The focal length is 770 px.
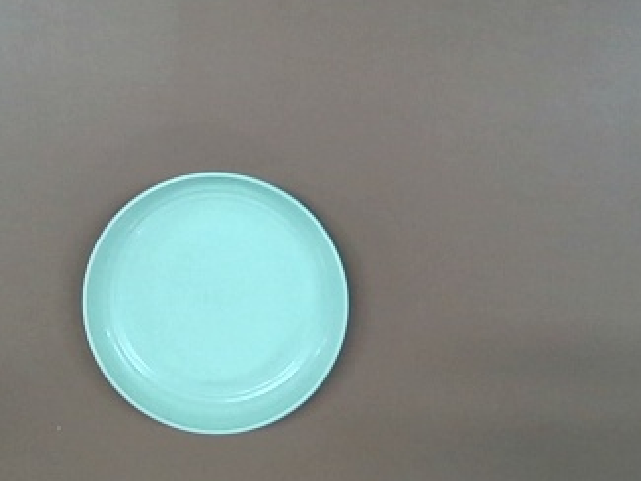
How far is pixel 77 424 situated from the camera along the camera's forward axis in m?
0.599

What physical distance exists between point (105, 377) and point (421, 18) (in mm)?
367

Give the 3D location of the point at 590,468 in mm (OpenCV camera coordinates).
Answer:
(212, 180, 621)

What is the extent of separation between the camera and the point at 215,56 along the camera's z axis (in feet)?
1.859

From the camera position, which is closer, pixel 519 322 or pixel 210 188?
pixel 210 188

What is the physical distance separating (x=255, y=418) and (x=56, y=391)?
162 mm

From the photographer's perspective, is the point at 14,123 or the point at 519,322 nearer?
the point at 14,123

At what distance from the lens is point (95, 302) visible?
0.565 meters

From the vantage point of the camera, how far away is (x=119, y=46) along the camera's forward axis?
56.2 cm

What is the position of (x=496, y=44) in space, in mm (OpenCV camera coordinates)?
(129, -145, 576)

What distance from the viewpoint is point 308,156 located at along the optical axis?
0.579 m

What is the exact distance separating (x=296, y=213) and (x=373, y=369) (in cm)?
14.0

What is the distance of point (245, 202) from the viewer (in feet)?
1.883

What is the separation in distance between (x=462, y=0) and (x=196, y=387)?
0.355m

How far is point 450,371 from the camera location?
1.988ft

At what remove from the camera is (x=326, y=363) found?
57.8cm

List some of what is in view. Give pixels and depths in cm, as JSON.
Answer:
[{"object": "green plate", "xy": [215, 302], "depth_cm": 58.6}]
